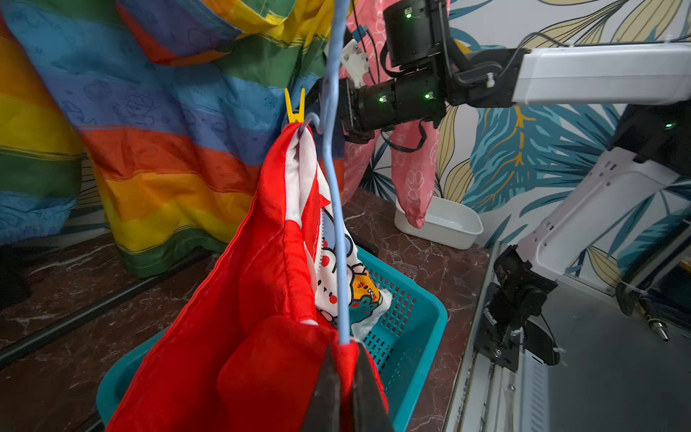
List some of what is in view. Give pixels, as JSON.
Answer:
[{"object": "red jacket", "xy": [243, 284]}]

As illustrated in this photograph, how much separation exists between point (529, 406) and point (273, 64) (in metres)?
0.592

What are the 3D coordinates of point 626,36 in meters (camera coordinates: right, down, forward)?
(0.554, -0.330, 0.475)

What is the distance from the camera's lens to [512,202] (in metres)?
0.693

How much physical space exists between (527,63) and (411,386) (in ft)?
1.192

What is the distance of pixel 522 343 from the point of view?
0.471 metres

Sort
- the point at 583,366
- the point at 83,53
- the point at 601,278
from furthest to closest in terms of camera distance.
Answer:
the point at 601,278 → the point at 583,366 → the point at 83,53

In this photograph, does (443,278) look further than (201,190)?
Yes

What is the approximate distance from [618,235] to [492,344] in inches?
18.02

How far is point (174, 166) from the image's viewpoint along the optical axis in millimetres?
372

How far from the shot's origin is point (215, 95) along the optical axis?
1.007 ft

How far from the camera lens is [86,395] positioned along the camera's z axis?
1.004ft

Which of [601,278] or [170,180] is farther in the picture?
[601,278]

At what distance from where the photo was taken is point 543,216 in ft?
2.177

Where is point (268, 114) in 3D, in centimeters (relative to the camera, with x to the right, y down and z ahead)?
(-9.5, -11.8, 30.2)

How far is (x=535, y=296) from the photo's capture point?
0.407 m

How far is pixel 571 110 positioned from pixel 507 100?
438 mm

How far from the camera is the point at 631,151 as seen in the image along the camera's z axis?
308 millimetres
